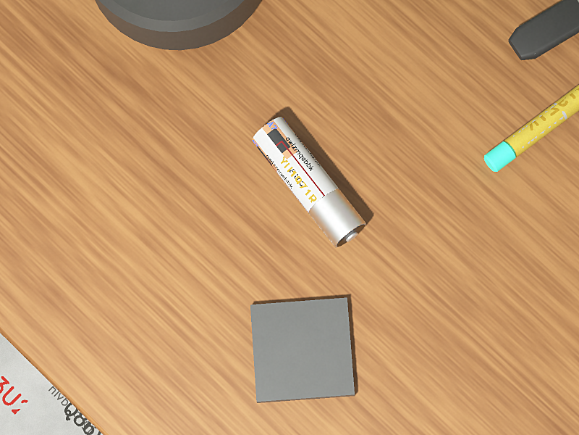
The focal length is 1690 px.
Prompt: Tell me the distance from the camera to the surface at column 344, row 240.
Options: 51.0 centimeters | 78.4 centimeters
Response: 78.4 centimeters

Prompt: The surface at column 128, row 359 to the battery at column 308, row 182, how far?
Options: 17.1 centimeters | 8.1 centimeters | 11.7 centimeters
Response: 11.7 centimeters

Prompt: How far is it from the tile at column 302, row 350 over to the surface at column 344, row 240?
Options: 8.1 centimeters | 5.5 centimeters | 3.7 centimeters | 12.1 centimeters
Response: 5.5 centimeters

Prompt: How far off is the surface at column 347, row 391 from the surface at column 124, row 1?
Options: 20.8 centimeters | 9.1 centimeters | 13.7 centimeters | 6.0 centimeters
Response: 20.8 centimeters

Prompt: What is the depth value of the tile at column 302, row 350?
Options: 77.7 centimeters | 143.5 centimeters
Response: 77.7 centimeters

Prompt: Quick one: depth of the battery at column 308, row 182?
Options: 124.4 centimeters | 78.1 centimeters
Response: 78.1 centimeters

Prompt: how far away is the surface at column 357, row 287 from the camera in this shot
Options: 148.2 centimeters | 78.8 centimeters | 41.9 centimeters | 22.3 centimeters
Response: 78.8 centimeters

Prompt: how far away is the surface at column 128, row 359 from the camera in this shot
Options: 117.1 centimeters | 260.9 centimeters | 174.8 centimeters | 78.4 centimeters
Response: 78.4 centimeters

